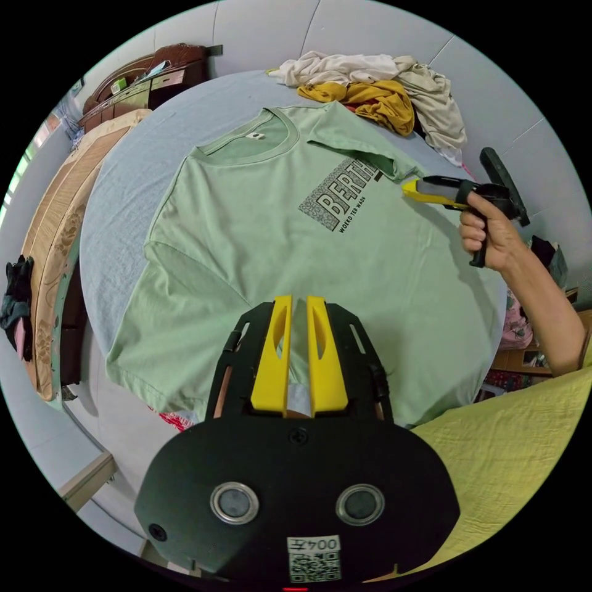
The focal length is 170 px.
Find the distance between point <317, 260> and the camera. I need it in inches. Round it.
8
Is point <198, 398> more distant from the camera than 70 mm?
Yes
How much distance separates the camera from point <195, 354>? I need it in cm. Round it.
16
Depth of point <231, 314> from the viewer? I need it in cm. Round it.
18
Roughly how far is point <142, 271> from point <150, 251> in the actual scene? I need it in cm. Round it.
4
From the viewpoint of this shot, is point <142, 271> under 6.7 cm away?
No
